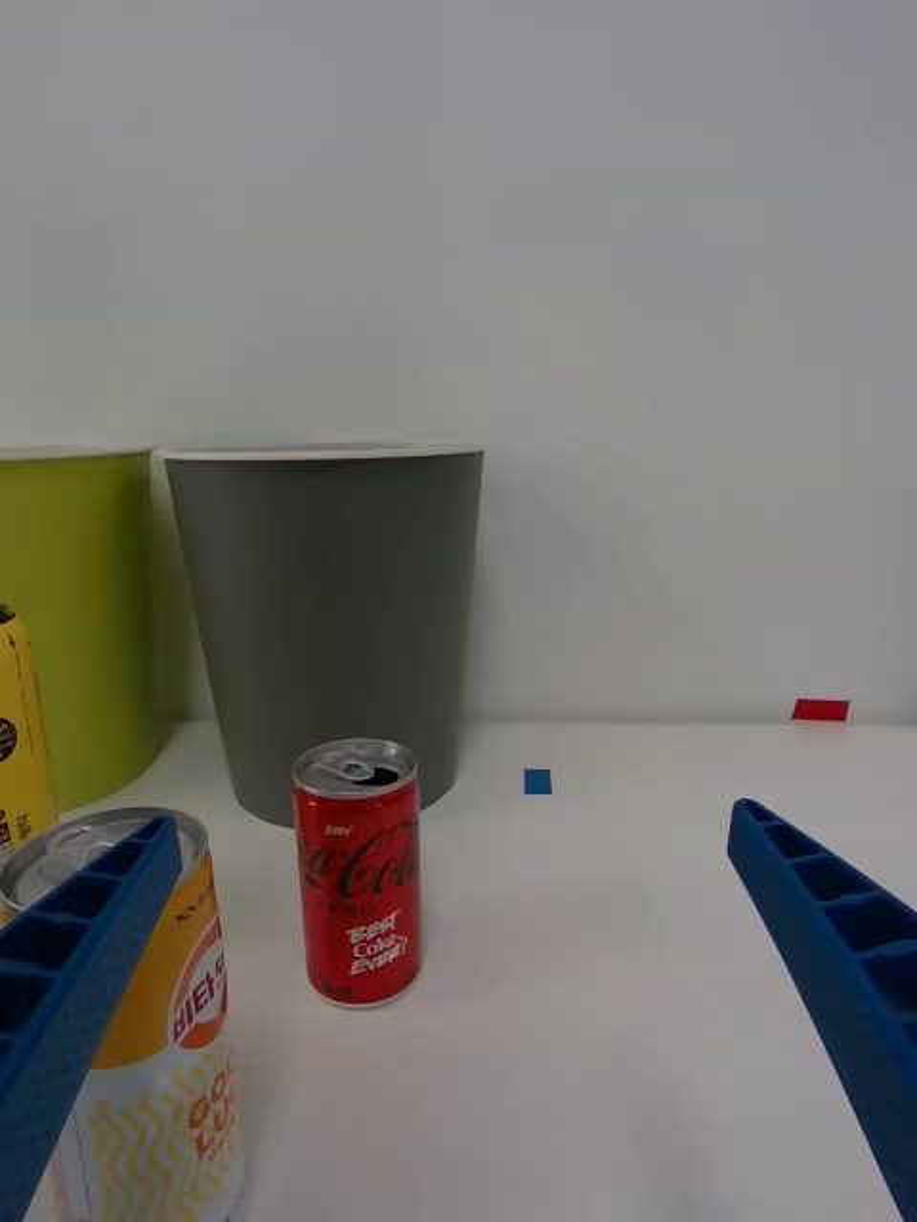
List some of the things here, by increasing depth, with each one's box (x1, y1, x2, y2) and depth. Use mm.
- yellow can: [0, 808, 245, 1222]; 198 mm
- red soda can: [294, 739, 420, 1006]; 297 mm
- gray bin: [162, 443, 483, 825]; 414 mm
- green bin: [0, 449, 160, 810]; 445 mm

